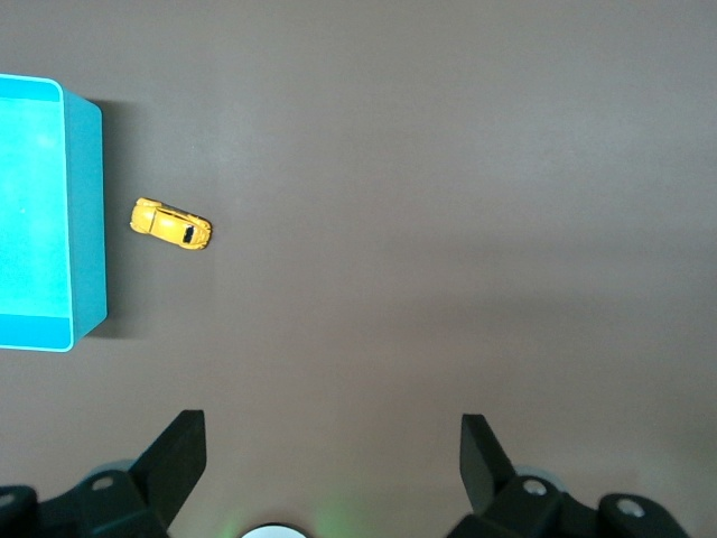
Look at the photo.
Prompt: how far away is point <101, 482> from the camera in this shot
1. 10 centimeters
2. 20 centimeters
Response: 1. 10 centimeters

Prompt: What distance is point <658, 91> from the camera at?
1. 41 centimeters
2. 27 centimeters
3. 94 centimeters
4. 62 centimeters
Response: 4. 62 centimeters

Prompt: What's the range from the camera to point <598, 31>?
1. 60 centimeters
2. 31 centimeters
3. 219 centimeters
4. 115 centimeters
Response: 1. 60 centimeters

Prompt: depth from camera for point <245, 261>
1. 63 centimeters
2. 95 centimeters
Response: 1. 63 centimeters

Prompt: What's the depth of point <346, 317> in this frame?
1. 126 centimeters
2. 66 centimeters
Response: 2. 66 centimeters

